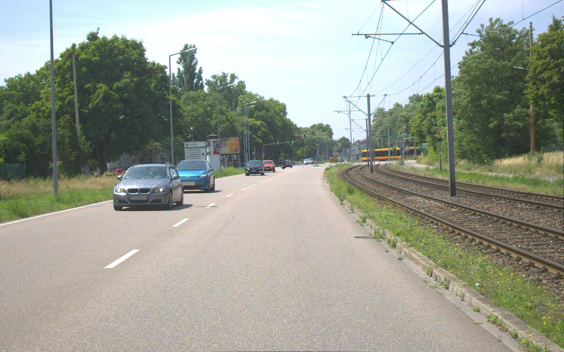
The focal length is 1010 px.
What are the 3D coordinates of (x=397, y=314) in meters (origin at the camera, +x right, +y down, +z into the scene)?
(1.13, 1.37, 9.74)

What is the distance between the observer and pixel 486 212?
2529 cm

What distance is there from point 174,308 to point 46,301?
4.87 ft

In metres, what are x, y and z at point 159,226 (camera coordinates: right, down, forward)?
(-2.65, 1.17, 22.07)

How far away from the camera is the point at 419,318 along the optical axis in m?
9.57

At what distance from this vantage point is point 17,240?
18.8m

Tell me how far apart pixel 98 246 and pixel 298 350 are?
978cm

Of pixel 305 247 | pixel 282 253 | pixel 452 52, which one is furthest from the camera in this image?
pixel 452 52

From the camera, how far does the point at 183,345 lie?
8.19 m

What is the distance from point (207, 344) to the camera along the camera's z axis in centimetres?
824

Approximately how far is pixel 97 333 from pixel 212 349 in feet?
4.22

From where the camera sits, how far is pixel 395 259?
50.3 feet

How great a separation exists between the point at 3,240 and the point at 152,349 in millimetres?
11613

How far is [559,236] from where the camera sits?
1824 cm

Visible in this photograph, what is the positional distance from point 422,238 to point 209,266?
15.5 ft

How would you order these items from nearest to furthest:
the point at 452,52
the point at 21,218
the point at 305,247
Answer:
the point at 305,247 < the point at 21,218 < the point at 452,52

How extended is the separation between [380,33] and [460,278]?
25.1m

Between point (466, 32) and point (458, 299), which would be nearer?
point (458, 299)

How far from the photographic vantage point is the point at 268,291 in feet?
37.5

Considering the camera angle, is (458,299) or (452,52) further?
(452,52)

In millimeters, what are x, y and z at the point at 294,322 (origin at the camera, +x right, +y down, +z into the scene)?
(136, 1379, 9290)

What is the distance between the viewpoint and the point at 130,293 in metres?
11.2

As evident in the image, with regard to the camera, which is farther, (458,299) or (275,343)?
(458,299)
